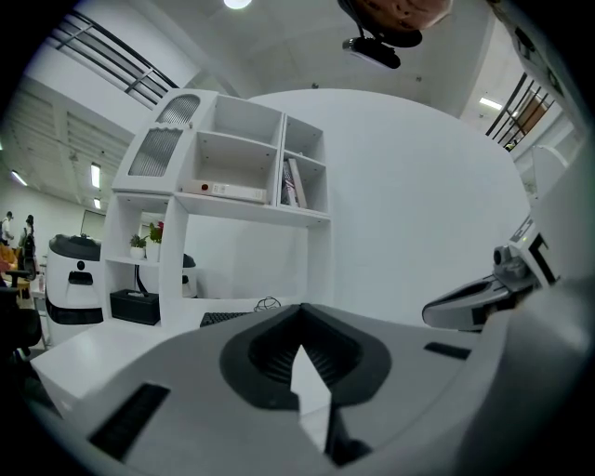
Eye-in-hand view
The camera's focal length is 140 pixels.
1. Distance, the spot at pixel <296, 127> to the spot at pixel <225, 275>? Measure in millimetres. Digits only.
1331
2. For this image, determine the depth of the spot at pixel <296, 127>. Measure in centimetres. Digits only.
78.3
